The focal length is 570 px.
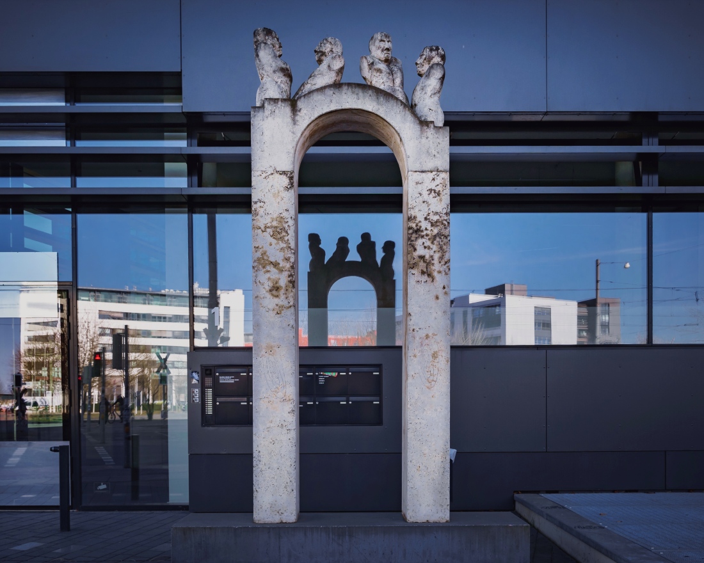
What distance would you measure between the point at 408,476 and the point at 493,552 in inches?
36.1

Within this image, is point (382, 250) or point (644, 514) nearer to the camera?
point (644, 514)

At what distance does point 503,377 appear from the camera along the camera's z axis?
762 centimetres

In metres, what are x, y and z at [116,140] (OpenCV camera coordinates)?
(-3.31, -1.99, 8.06)

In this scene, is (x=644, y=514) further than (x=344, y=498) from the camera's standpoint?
No

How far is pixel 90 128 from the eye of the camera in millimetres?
8000

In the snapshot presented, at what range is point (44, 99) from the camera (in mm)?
8008

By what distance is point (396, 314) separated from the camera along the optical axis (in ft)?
25.5

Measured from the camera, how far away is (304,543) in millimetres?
4766

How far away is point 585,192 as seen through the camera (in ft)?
24.9

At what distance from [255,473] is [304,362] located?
8.81ft

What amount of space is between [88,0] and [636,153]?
7559 millimetres

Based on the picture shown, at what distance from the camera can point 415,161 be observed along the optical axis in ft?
16.7

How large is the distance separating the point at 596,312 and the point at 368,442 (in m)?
3.58

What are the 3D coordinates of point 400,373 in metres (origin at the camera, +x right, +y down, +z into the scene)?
(0.64, 1.22, 7.62)

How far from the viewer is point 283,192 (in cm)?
505

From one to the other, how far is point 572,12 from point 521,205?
8.58 feet

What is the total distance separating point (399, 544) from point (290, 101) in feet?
12.9

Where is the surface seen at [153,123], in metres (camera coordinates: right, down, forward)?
(-2.76, -2.20, 7.94)

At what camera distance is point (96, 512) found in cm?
770

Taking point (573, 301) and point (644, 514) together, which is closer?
point (644, 514)
